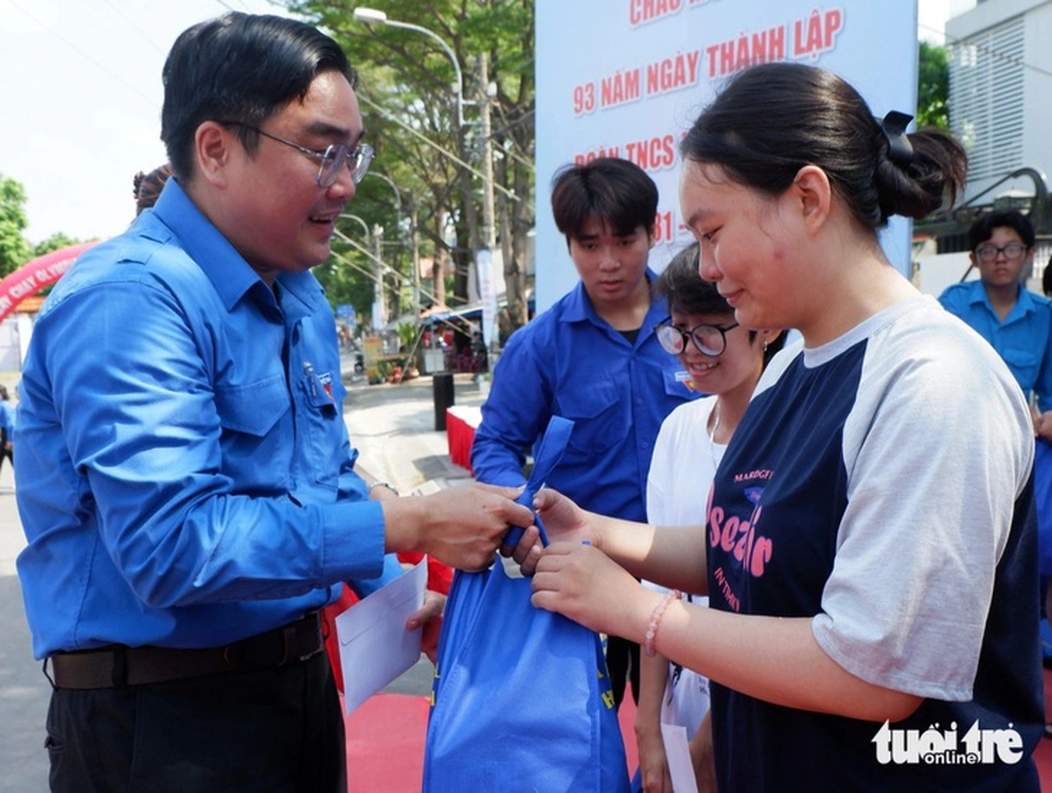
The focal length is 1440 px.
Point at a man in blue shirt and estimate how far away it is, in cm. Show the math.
Pixel: (593, 361)
Edge pixels: (605, 157), (618, 702)
Apparent size = √((618 - 605)² + (702 - 157)²) = 545 px
Actual size ≈ 80.7 cm
Depth = focal length × actual size / apparent size = 1440 × 80.7 / 545 = 213.2 cm
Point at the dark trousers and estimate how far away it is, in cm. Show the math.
Pixel: (623, 666)
Edge pixels: (618, 636), (620, 707)
Apparent size = √((620 - 618)² + (707 - 636)²) = 71 px
Actual size ≈ 9.9 cm
Depth = focal length × actual size / apparent size = 1440 × 9.9 / 71 = 200.8 cm
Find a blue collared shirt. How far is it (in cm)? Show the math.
Pixel: (186, 447)
Edge pixels: (173, 179), (195, 646)
Apparent size = √((195 - 173)² + (646 - 179)²) = 468 px
Actual size ≈ 42.2 cm
Depth = focal length × actual size / apparent size = 1440 × 42.2 / 468 = 129.8 cm
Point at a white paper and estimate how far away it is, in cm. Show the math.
Pixel: (381, 636)
Edge pixels: (345, 708), (424, 557)
Apparent size = √((424 - 345)² + (708 - 557)²) = 170 px
Actual size ≈ 17.4 cm
Depth = focal length × actual size / apparent size = 1440 × 17.4 / 170 = 147.4 cm
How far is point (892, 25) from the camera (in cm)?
207.1
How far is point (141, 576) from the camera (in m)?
1.222
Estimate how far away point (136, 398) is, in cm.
122.8
